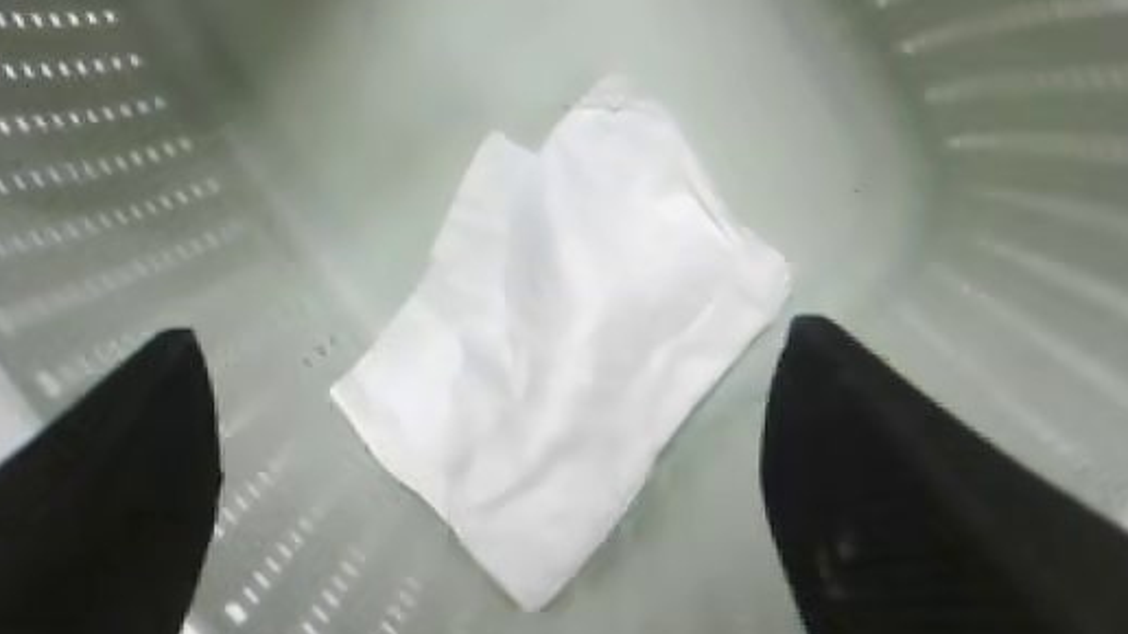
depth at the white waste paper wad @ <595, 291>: 0.28 meters
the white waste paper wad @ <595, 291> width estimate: 0.08 meters
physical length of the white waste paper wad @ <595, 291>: 0.11 meters
